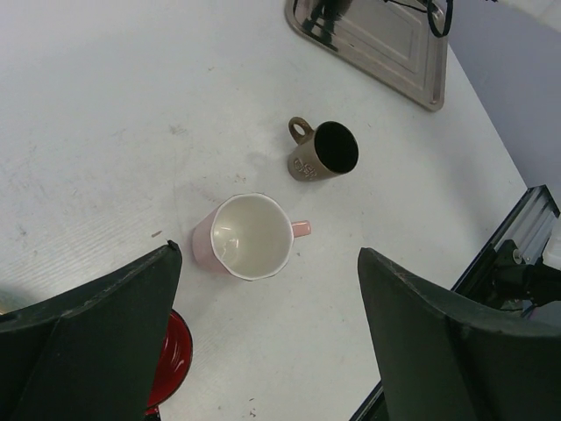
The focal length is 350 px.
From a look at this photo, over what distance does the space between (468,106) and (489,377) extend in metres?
0.78

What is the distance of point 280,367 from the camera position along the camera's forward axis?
42.6 centimetres

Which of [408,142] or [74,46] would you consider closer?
[74,46]

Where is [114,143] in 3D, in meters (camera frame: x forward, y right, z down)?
(0.383, -0.184, -0.079)

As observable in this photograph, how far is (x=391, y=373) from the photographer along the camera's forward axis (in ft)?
0.34

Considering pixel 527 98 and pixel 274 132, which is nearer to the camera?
pixel 274 132

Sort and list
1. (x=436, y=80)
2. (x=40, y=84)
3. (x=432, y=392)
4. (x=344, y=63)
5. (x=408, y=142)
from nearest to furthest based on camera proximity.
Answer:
1. (x=432, y=392)
2. (x=40, y=84)
3. (x=344, y=63)
4. (x=408, y=142)
5. (x=436, y=80)

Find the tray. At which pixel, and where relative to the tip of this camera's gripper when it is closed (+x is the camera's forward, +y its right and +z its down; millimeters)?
[394, 48], offset (478, 218, -321)

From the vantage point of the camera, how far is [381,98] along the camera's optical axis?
0.59 metres

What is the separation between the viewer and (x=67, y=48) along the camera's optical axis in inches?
14.86

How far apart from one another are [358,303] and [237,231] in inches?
8.43

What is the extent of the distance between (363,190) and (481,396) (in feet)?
1.60

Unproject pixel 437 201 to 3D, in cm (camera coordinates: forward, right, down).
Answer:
(61.1, 28.3, -2.3)

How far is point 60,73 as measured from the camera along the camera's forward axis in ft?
1.21

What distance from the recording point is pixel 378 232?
1.756ft

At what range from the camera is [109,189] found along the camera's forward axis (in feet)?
1.22

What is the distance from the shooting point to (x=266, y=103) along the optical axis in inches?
19.06

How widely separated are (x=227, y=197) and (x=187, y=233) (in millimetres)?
68
